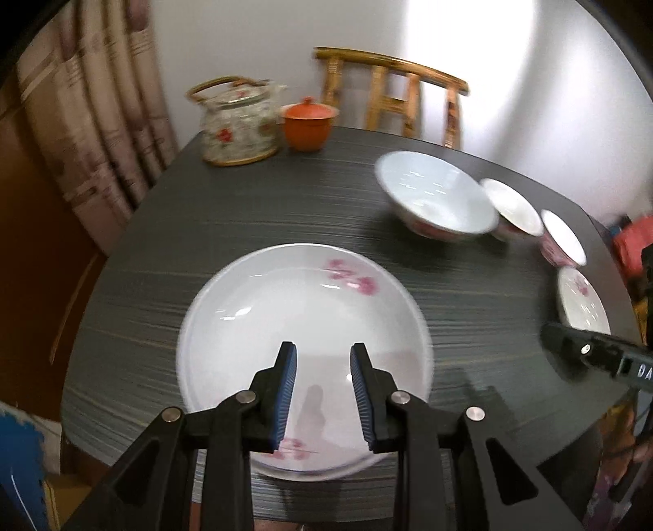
**Question:** Camera distance of the large white bowl near (437, 196)?
A) 45.7 cm
B) 29.8 cm
**Answer:** B

**Question:** Work out how far the flowered teapot near (239, 123) is from the camera's viewpoint.
A) 51.6 cm
B) 29.3 cm
C) 90.7 cm
**Answer:** B

**Question:** Which is further into the scene, the table near (245, 217) or the bamboo chair near (376, 95)?
A) the bamboo chair
B) the table
**Answer:** A

**Question:** Relative to the camera, is the orange lidded cup near (308, 125) nearer than the point at (345, 97)?
A) Yes
B) No
**Answer:** A

**Question:** Is the point at (415, 369) more in the foreground than the point at (243, 176)?
A) No
B) Yes
**Answer:** B

**Question:** Distance from camera to the point at (242, 341): does it exceed 40 cm?
A) Yes
B) No
**Answer:** B

**Question:** Ranking the point at (463, 257) and the point at (247, 326) by distance from the camera, which comes out farther?
A) the point at (247, 326)
B) the point at (463, 257)
**Answer:** B

